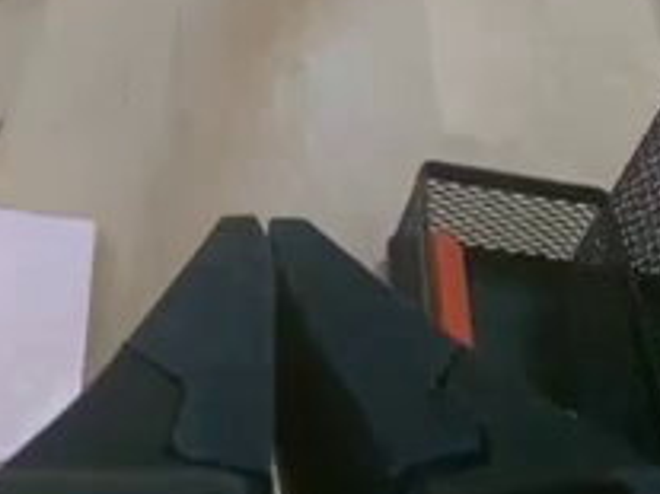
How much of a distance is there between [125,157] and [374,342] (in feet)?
0.809

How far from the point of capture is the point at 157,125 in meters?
0.329

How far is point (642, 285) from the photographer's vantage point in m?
0.291

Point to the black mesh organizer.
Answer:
(648, 297)

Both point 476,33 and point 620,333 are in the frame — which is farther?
point 476,33

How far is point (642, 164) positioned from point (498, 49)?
0.372 feet

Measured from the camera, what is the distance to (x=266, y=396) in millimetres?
72

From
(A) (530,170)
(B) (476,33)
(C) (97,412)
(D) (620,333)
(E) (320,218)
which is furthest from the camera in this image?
(B) (476,33)

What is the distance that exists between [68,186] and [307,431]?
0.231 metres

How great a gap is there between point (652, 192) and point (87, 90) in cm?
17.2

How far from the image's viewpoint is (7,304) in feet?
0.875

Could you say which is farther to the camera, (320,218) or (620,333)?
(320,218)

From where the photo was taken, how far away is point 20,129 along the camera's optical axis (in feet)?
1.030

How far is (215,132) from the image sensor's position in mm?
333

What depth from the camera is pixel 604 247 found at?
30.7 cm

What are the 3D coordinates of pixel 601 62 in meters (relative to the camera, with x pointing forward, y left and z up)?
(0.404, -0.100, 0.070)

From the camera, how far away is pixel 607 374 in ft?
0.956

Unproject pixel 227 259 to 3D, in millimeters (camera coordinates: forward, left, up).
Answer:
(98, 10, -1)
